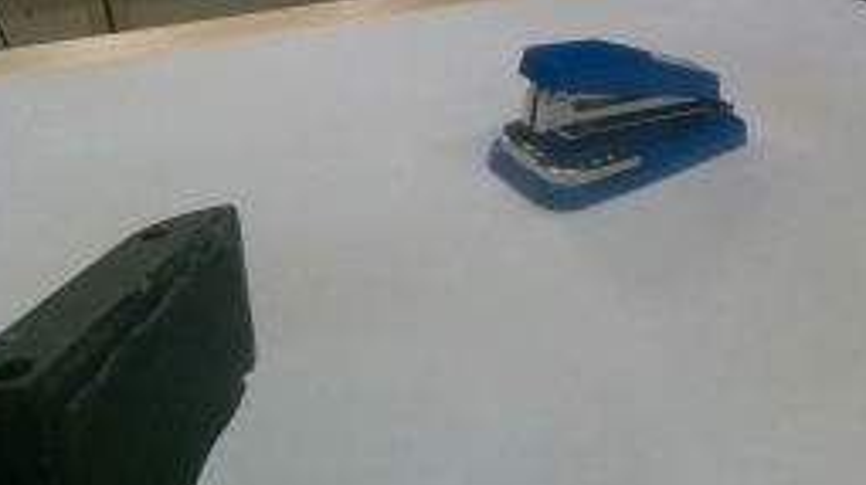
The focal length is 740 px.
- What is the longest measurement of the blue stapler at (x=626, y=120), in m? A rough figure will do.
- 0.11 m.
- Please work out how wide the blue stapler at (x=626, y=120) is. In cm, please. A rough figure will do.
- 7 cm.
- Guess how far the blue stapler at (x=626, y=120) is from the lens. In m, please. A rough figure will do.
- 0.34 m.
